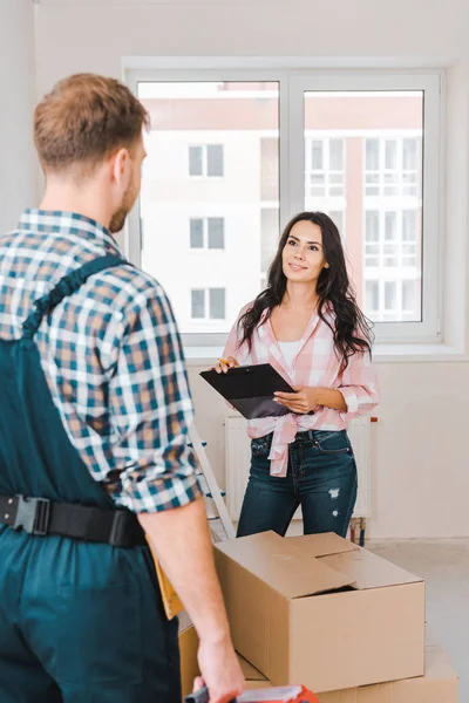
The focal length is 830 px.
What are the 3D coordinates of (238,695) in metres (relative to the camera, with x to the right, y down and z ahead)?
(0.01, 0.44, 1.07)

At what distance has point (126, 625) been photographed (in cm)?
105

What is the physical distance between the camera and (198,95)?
12.7 ft

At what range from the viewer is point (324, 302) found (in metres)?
2.37

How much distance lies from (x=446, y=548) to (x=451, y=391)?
0.71m

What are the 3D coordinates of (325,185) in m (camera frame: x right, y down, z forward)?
(0.43, -0.78, 3.94)

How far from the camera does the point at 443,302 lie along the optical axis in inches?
158

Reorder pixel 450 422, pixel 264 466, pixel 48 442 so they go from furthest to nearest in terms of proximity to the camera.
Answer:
pixel 450 422, pixel 264 466, pixel 48 442

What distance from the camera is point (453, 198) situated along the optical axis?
387 centimetres

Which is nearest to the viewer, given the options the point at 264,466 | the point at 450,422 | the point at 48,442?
the point at 48,442

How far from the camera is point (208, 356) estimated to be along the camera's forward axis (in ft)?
12.3

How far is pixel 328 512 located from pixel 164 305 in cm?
131

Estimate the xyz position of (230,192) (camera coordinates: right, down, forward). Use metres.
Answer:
(-0.02, -0.75, 3.92)

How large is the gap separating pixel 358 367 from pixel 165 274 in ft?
5.99

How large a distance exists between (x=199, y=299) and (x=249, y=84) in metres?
1.02

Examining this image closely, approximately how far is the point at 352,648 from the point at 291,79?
114 inches

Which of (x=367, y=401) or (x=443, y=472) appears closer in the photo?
(x=367, y=401)

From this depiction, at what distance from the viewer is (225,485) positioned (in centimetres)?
370

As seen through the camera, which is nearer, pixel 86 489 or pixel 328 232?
pixel 86 489

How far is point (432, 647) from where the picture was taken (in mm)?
1775

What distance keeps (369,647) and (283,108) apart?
9.29ft

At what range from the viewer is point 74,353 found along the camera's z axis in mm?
1003
